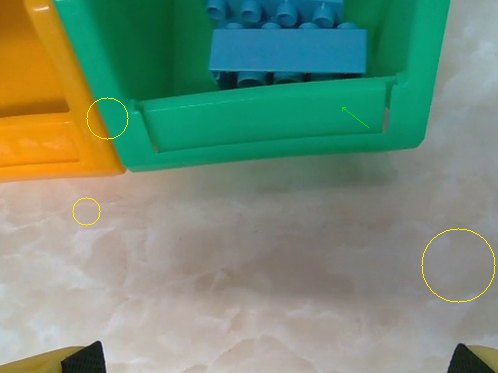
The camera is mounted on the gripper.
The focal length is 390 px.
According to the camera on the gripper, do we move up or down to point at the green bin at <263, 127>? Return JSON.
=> {"value": "up"}
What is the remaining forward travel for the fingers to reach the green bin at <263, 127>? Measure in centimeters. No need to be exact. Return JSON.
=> {"value_cm": 8}
